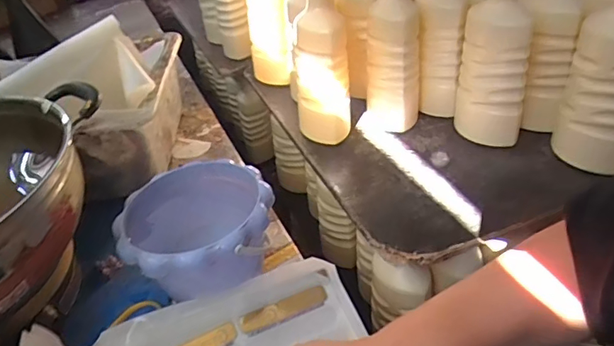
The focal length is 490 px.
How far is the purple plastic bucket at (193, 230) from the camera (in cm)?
52.8
